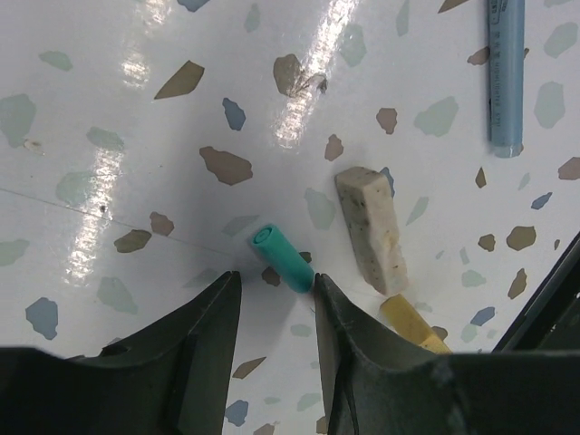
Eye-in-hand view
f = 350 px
How far off is the tan eraser at x=363, y=188 from whoever took this picture? Answer in cm.
=> It's about 12.8 cm away.
What's your best estimate of how long the tan eraser at x=363, y=188 is? Answer in cm.
=> 5.7 cm, roughly.
Please tell me the depth of the light blue pen at x=512, y=17 as seen from the camera. Answer in cm.
=> Roughly 12.6 cm.
